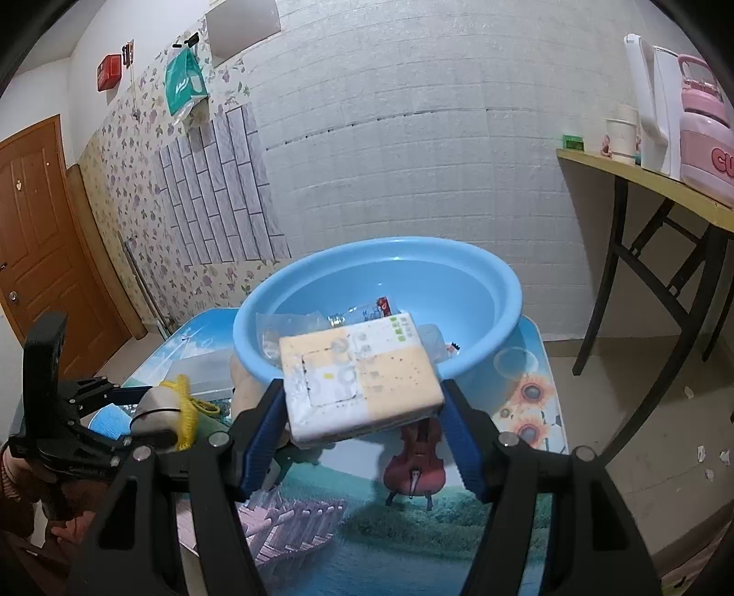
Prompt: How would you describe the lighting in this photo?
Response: The room is fairly evenly and brightly lit, with dark corners at the edges of the frame.

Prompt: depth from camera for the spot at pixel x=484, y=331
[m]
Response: approx. 0.228 meters

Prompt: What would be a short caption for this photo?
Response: Gripper holding a packet over a basin

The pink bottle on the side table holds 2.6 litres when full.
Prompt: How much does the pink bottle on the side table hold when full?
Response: 2.6 litres

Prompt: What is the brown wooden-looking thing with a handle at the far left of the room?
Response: A door

